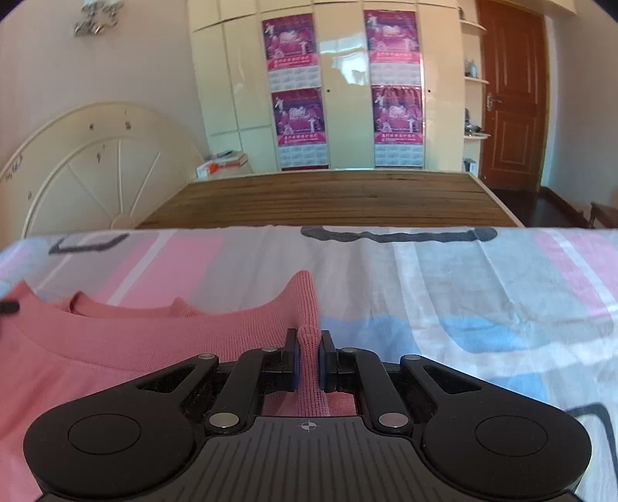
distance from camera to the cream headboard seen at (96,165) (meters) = 1.09
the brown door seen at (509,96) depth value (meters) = 1.87
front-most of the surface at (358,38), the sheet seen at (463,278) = sheet seen at (463,278)
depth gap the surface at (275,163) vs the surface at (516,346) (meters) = 2.10
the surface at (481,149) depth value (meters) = 2.25
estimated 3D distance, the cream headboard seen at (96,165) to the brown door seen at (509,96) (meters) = 3.26
